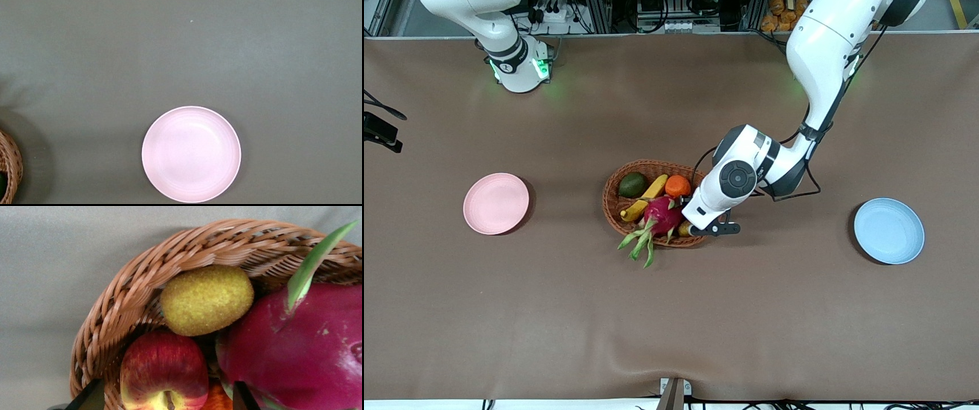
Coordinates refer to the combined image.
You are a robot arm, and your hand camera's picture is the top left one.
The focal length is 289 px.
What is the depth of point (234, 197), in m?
0.607
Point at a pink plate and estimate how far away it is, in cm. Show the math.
Position in the image: (191, 154)
Edges: (141, 154), (241, 154)
Apparent span = 241 - 141 = 100 px
Real span: about 19.8 cm
Distance from the camera = focal length * real span / apparent span = 289 * 19.8 / 100 = 57.2 cm
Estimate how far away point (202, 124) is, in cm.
57.3
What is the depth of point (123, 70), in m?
0.567
